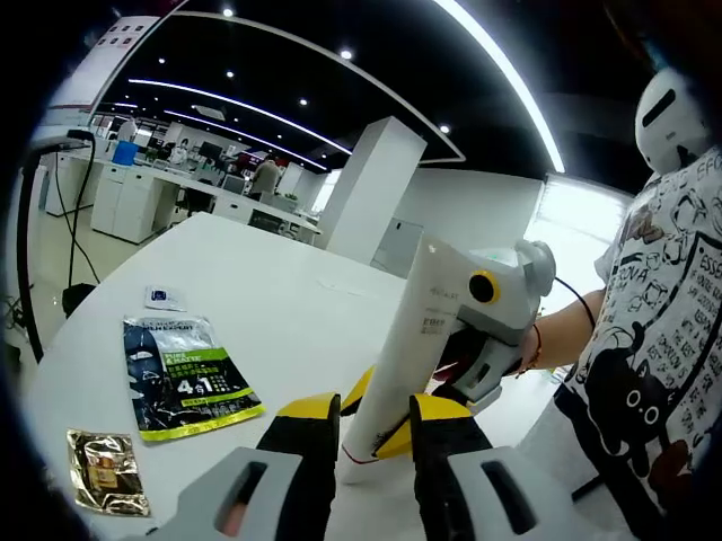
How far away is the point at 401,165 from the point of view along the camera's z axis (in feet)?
9.218

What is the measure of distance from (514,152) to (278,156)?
16.961 feet

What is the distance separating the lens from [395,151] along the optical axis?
270.2 cm

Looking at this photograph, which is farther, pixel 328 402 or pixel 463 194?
pixel 463 194

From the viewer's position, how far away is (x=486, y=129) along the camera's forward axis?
206.7cm

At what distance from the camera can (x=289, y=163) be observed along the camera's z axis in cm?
494.3

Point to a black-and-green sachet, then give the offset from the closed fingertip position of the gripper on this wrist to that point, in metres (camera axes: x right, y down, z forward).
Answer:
(186, 378), offset (-0.164, 0.033, 0.030)

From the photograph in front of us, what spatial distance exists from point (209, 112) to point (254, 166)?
1.861 m

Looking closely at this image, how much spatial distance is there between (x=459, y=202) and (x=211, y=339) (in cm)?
341.0

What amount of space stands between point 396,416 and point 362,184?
9.531 feet

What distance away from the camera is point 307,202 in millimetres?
5201

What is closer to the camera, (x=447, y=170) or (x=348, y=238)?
(x=348, y=238)

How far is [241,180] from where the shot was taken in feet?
9.073

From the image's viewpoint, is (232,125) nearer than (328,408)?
No

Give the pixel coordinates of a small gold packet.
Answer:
(105, 482)

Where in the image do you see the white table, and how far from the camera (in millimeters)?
(293, 327), 352 millimeters

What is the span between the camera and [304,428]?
73mm

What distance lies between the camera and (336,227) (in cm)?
279.0

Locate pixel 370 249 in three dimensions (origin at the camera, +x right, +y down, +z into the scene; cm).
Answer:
(-1.4, -47.9, 313.4)

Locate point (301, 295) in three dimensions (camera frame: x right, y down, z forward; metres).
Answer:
(-0.147, 0.021, 0.488)
